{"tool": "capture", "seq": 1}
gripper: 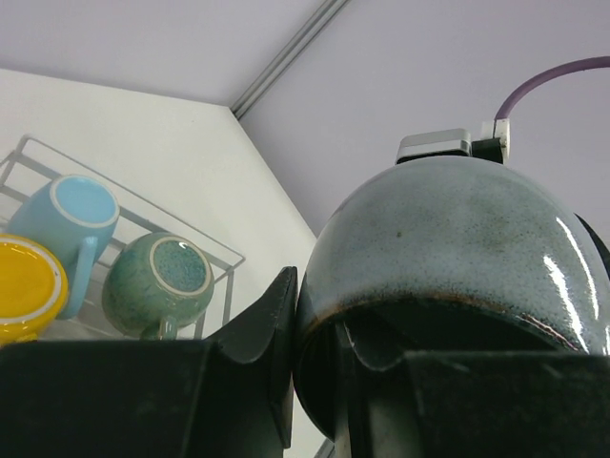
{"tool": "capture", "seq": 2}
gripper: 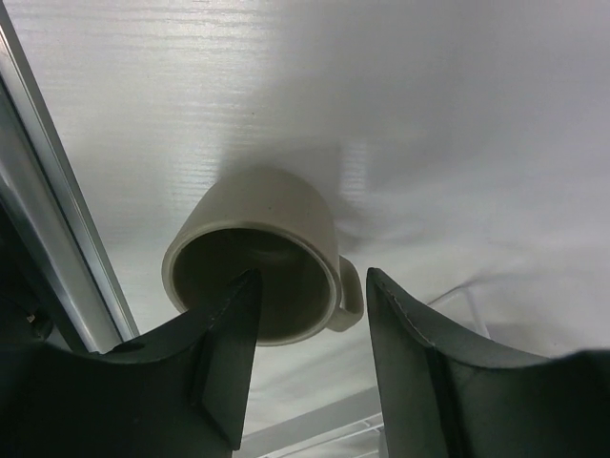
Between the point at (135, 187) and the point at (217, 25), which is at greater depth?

The point at (135, 187).

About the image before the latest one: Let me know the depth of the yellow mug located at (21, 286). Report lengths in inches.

About 10.5 inches.

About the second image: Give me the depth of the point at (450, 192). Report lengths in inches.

About 6.5 inches.

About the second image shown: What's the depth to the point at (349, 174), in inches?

About 6.4 inches.

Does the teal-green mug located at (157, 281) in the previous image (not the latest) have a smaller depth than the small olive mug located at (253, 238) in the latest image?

Nope.

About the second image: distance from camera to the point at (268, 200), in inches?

About 5.2 inches.

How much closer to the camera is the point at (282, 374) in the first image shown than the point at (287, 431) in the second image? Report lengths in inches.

4.9 inches.

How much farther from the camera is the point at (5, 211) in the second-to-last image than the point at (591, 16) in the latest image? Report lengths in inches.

11.5 inches.

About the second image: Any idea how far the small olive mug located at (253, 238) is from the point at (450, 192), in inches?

About 3.7 inches.

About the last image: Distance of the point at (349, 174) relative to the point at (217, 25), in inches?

About 3.0 inches.

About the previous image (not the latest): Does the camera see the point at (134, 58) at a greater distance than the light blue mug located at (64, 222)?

Yep.

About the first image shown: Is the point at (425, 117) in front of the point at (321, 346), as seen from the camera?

Nope.

